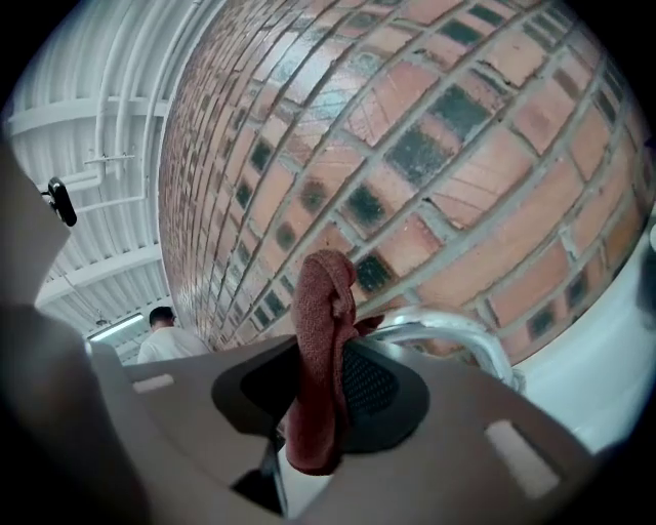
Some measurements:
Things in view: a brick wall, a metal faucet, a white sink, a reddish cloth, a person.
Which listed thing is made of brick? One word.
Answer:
Wall
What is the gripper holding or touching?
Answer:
The gripper is holding a reddish-brown cloth.
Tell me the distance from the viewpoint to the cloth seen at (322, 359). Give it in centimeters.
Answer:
~8.7 cm
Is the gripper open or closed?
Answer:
The gripper is closed on an item.
